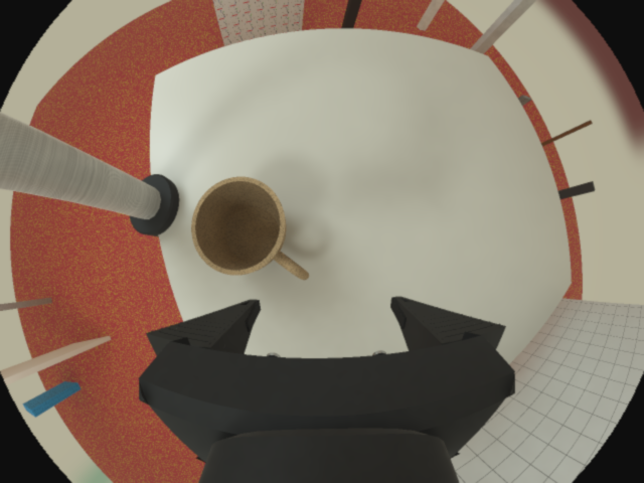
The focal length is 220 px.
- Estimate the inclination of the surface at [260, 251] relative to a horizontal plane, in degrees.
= 1
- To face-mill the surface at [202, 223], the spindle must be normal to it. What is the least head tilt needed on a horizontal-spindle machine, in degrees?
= 1
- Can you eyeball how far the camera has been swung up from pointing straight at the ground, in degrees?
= 8
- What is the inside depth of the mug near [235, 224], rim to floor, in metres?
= 0.079
